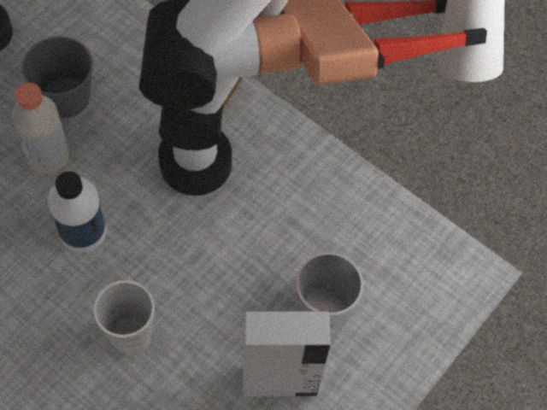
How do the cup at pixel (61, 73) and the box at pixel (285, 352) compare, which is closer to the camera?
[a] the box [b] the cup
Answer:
a
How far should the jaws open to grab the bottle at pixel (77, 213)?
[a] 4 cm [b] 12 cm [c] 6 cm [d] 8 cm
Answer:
c
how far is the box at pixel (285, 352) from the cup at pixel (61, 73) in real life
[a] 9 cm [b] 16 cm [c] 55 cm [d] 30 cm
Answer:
c
